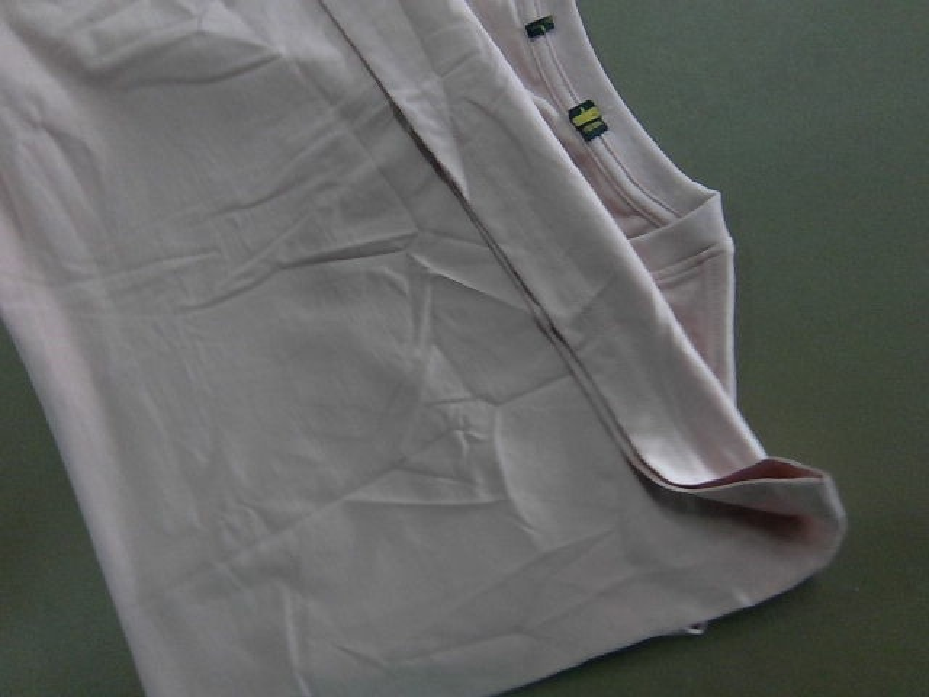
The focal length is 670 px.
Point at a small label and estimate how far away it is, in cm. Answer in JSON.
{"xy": [585, 115], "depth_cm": 29.5}
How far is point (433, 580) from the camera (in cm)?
30.3
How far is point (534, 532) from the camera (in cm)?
29.1
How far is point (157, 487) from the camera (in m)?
0.342
